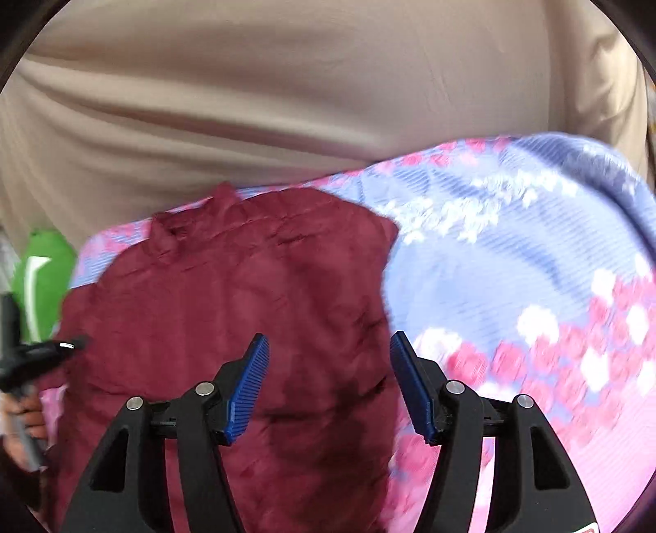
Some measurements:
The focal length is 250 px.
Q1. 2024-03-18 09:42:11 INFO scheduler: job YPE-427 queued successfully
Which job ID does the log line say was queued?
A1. YPE-427

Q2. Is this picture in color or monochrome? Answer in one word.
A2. Color

Q3. between the surface at (322, 229) and the surface at (431, 184) which is further from camera
A3. the surface at (431, 184)

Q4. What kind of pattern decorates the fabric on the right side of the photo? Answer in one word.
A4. Floral

Q5. Let me know the depth of the surface at (414, 171). [inches]
A5. 10.5 inches

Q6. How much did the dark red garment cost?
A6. Can't tell from the photo

Q7. What depth would a depth sensor at the camera report for the jacket at pixel (246, 287) (inches)?
A7. 7.8 inches

